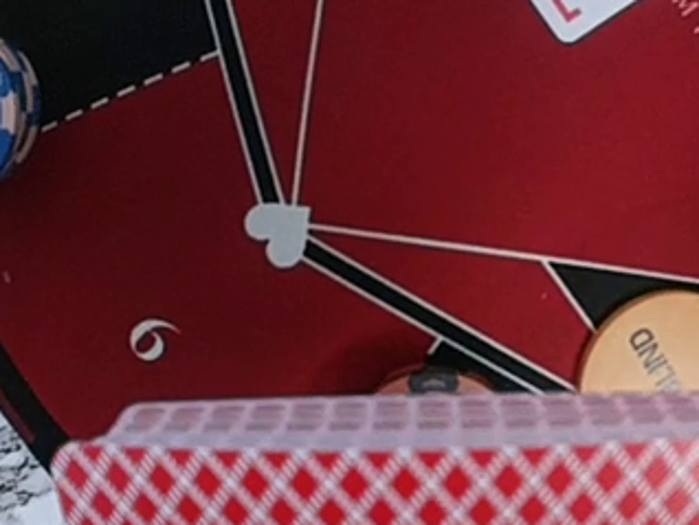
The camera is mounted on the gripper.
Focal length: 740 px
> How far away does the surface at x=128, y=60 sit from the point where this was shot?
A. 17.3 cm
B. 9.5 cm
A
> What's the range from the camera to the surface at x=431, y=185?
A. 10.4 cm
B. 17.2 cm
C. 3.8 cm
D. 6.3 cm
B
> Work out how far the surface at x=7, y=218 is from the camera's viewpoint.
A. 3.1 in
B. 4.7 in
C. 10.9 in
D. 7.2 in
D
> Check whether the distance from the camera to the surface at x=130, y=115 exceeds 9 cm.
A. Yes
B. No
A
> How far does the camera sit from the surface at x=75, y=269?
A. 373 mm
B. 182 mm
B
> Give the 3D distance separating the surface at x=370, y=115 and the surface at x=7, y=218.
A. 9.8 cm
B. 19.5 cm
A
